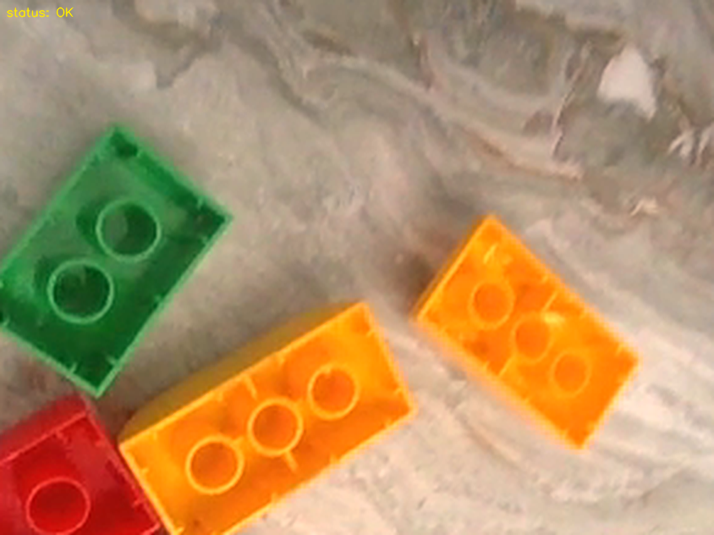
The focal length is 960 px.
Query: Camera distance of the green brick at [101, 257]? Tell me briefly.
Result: 20.7 cm from the camera.
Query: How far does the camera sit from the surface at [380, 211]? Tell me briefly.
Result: Roughly 25.0 cm.
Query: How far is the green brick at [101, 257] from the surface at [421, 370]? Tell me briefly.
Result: About 9.3 cm, straight-line.
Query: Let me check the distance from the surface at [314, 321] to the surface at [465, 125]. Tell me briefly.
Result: Looks like 7.1 cm.
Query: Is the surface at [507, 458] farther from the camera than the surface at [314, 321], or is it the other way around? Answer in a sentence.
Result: The surface at [507, 458] sits farther back.
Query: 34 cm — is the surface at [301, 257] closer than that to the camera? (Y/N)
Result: Y
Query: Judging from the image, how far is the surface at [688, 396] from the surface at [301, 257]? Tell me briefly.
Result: Just about 13.7 cm.
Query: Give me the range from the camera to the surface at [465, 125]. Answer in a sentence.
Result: That's 25.8 cm.
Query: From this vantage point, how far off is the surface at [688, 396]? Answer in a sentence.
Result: The surface at [688, 396] sits about 29.6 cm away.
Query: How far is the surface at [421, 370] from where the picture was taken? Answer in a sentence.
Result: That's 25.8 cm.
